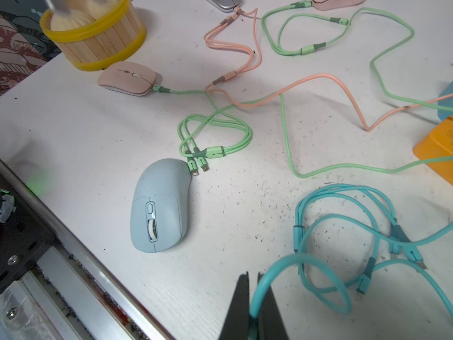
At full length, the pale blue wireless mouse near (159, 206) measures close to 0.101m.
The camera is separated from the pale blue wireless mouse near (159, 206) by 0.207m.
